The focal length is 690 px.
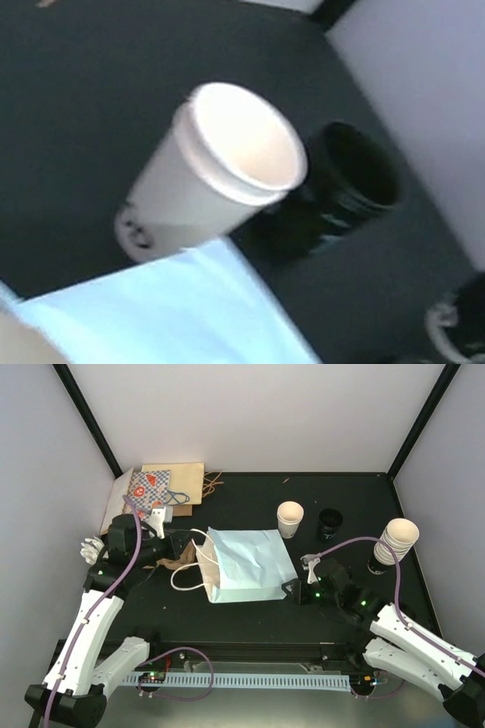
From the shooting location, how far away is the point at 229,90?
48.1cm

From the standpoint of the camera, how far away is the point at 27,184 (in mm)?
491

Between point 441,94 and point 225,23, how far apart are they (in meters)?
0.284

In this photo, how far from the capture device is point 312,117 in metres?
0.801

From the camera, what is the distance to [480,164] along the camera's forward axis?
0.869m

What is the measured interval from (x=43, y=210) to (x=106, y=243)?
2.08 inches

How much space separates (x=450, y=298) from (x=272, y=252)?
0.623ft

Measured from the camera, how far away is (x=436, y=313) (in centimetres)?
68.8

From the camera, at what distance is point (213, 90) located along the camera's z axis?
1.539ft

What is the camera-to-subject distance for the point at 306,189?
0.562 metres

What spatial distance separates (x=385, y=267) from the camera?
0.705 meters

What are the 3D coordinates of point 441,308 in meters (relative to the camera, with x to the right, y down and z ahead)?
(0.189, 0.123, 0.686)

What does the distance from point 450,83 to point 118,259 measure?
0.546 metres

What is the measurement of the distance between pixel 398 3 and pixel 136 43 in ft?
1.324

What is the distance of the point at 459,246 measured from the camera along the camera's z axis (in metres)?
0.823

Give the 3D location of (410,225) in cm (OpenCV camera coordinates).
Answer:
(17.8, 5.0, 78.3)

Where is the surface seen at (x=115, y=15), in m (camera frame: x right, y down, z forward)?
(-0.126, -0.163, 0.690)
